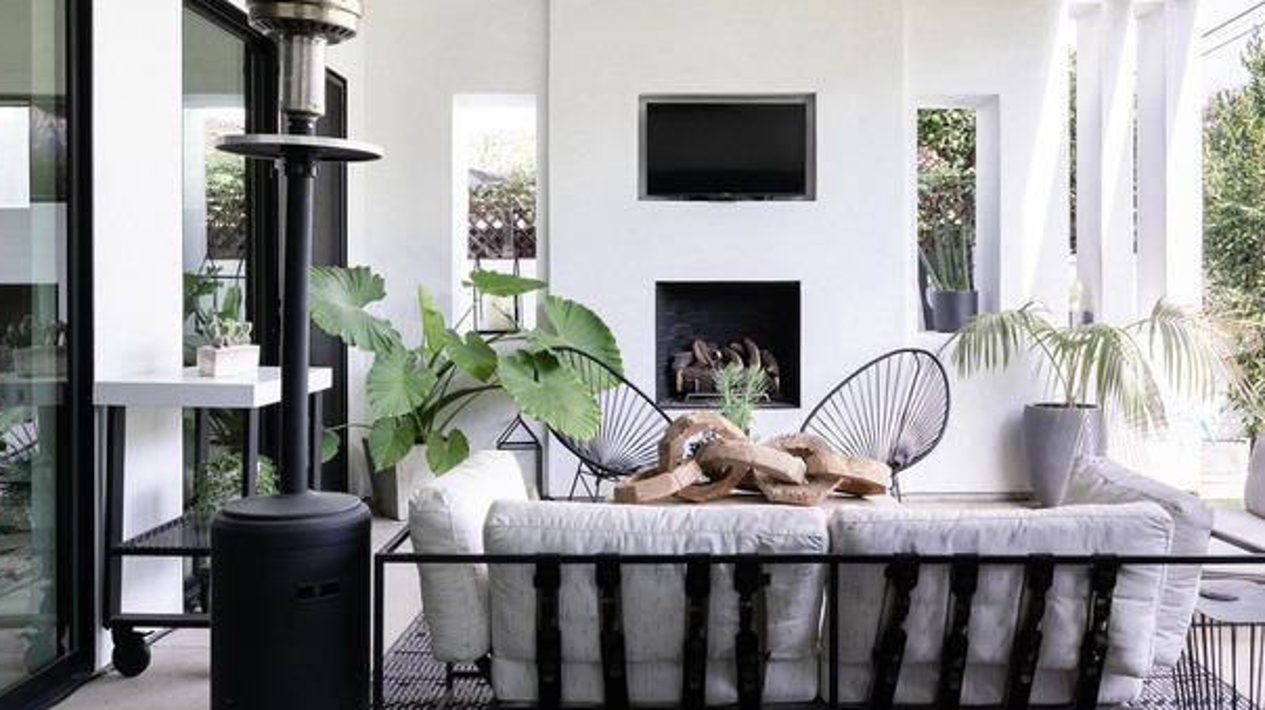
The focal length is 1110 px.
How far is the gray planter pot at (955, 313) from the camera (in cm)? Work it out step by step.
Endpoints: (930, 310), (978, 310)
Physical size ≈ 27.2 cm
Size in the image = 978 − 930 = 48 px
Distance = focal length × physical size ÷ size in the image = 1110 × 27.2 ÷ 48 = 629.0 cm
